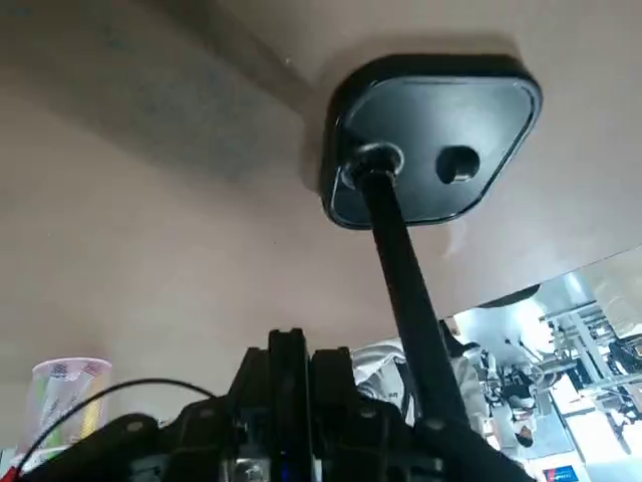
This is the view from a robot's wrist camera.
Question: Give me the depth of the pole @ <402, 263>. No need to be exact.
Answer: 0.20 m.

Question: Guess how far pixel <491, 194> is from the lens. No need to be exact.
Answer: 0.32 m.

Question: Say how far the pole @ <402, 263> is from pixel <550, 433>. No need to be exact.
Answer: 6.16 m.

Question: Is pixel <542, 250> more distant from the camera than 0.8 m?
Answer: Nope.

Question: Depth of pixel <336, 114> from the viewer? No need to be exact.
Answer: 0.21 m.

